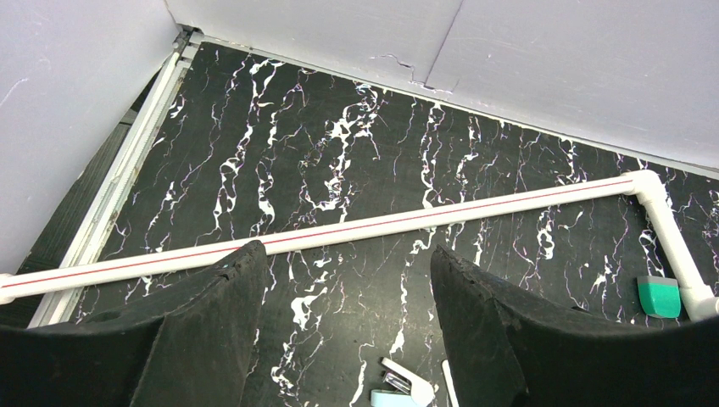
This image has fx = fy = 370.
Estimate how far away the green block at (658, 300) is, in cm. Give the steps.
Real size ≈ 5.2 cm
Endpoints: (658, 277), (658, 317)
Apparent size = 317 − 277 = 40 px
Distance = focal length × real size ÷ apparent size = 370 × 5.2 ÷ 40 = 48.1 cm
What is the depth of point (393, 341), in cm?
44.6
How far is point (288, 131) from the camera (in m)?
0.52
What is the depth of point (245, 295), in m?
0.12
